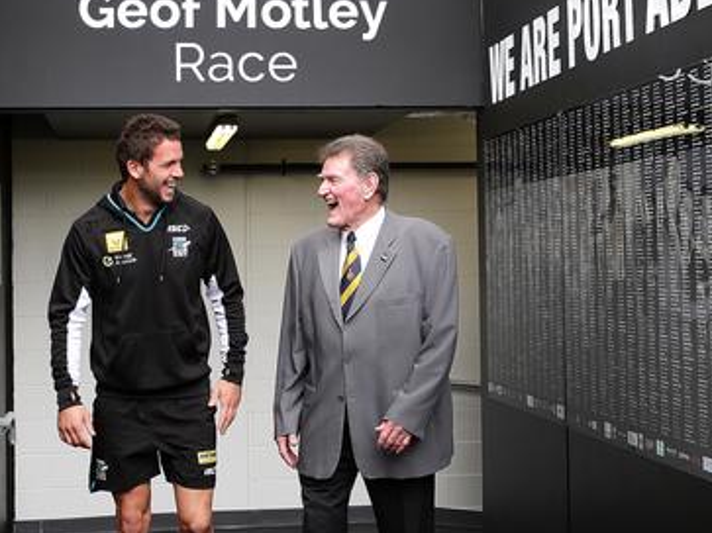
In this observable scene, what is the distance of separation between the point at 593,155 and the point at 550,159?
1.31ft

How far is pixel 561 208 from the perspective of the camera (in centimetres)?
401

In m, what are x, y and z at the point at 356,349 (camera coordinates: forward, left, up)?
(3.36, 0.00, -0.22)

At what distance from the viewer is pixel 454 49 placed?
199 inches

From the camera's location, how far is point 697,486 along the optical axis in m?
3.02

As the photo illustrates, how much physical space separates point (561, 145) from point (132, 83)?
1.82 metres

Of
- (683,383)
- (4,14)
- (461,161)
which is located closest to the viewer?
(683,383)

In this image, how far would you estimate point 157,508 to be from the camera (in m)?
6.59

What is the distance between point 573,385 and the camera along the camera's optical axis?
3.94 metres

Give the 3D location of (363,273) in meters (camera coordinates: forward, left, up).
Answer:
(3.39, -0.02, -0.02)

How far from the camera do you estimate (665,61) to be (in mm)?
3197

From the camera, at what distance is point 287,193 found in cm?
679

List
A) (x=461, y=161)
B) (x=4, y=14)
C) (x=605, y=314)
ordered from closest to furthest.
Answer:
(x=605, y=314), (x=4, y=14), (x=461, y=161)

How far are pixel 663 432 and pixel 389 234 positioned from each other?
886 millimetres

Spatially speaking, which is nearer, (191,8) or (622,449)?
(622,449)

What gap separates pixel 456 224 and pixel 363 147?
11.4 ft

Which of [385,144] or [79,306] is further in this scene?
[385,144]

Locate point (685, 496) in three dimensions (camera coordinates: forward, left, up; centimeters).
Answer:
(309, -81, -56)

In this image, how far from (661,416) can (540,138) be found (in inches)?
51.6

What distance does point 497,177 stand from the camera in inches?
190

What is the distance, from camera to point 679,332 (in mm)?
3115

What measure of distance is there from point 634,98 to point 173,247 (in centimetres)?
142

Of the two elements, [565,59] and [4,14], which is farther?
[4,14]
